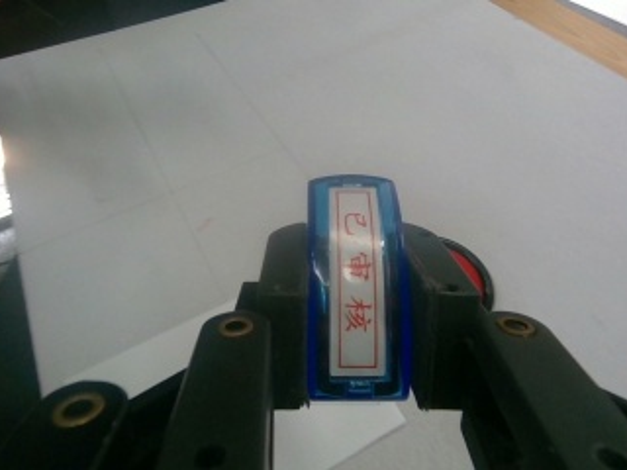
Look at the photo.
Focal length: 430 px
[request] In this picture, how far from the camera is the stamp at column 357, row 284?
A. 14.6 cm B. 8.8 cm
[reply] B
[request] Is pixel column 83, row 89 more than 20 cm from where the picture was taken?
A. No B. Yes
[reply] B
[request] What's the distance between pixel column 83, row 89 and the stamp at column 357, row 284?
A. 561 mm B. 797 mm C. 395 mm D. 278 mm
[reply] C
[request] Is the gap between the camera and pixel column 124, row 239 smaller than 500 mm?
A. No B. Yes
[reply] B
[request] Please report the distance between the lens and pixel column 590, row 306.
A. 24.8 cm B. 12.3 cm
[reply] A
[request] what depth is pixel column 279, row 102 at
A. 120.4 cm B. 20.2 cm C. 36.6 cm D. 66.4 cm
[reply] C
